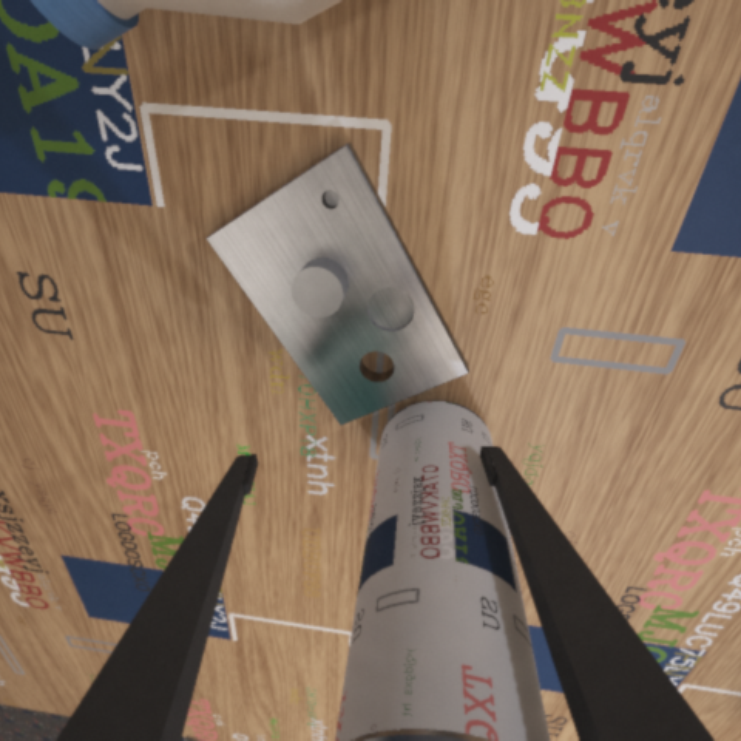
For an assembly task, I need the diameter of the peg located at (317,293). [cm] 2.0 cm.
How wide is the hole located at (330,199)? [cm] 0.6 cm.
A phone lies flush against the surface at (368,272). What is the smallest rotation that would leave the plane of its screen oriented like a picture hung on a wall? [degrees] 90 degrees.
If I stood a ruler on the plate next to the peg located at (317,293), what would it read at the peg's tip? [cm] 1.3 cm.
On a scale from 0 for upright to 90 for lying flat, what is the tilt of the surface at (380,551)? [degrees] 0 degrees.
